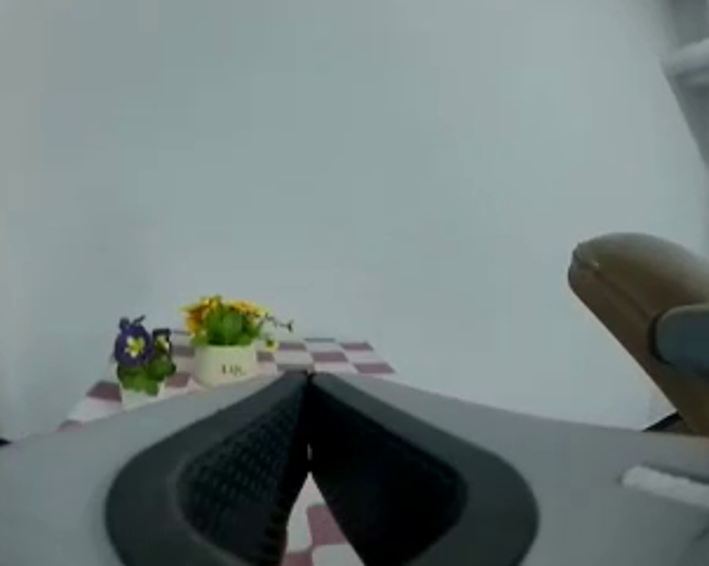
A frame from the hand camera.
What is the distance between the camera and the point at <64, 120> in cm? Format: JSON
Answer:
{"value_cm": 62.1}
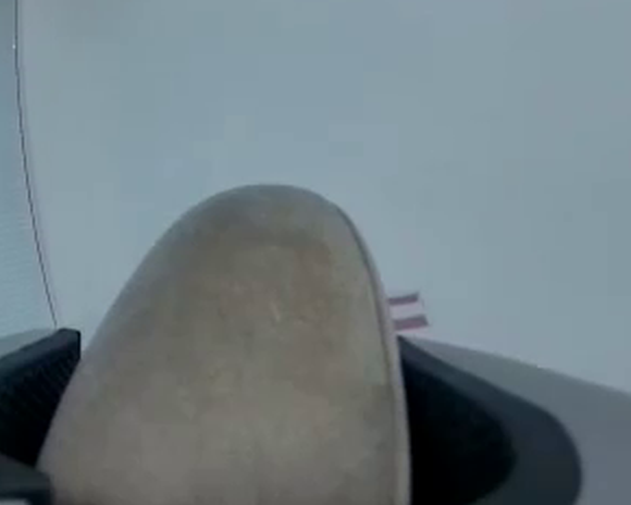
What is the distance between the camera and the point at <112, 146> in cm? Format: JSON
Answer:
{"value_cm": 85.7}
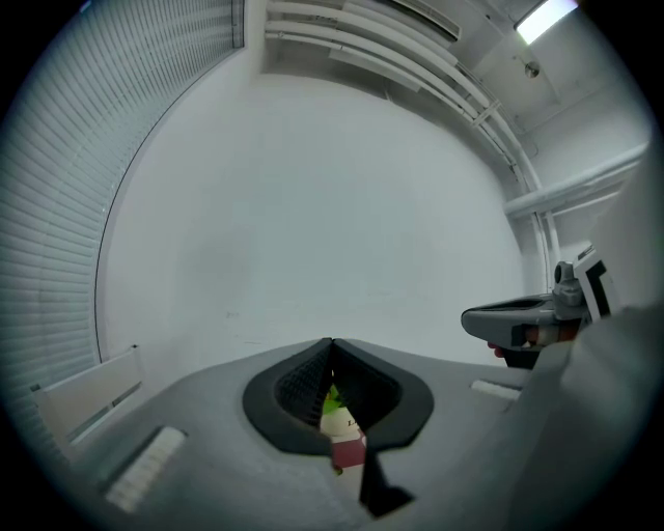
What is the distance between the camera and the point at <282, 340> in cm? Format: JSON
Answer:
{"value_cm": 49.1}
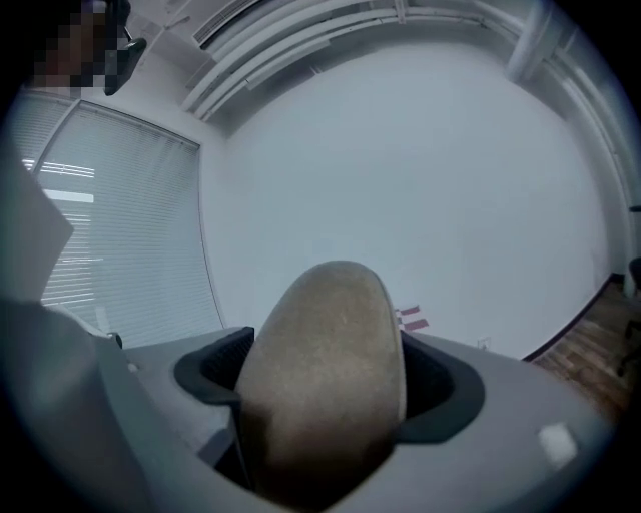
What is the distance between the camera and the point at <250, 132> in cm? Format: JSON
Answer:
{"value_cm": 85.1}
